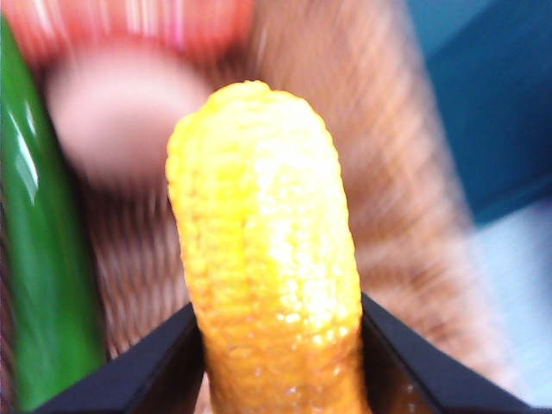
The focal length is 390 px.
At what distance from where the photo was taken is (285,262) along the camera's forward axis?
0.273ft

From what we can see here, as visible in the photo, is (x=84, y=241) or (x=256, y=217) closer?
(x=256, y=217)

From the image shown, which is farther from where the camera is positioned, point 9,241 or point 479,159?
point 479,159

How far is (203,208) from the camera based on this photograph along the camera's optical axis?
8.6cm

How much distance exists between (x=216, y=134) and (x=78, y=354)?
0.111m

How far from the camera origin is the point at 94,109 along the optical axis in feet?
0.474

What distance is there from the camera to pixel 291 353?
8.3 cm

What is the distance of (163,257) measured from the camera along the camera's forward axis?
7.09 inches

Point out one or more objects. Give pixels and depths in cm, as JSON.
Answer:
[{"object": "green vegetable", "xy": [39, 276], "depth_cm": 14.8}, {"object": "corn", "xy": [268, 268], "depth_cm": 8.2}]

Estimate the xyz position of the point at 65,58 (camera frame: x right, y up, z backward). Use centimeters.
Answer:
(-8.2, 5.6, -14.9)

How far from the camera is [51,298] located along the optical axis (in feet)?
0.484

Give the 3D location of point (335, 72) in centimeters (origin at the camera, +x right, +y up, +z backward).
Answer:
(2.1, 5.5, -15.9)

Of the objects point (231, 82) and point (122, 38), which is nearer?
point (122, 38)

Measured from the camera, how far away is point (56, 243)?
0.495 ft

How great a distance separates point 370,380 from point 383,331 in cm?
1.8

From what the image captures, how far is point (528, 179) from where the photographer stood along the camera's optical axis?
22.3cm

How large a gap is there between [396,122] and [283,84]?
0.064m
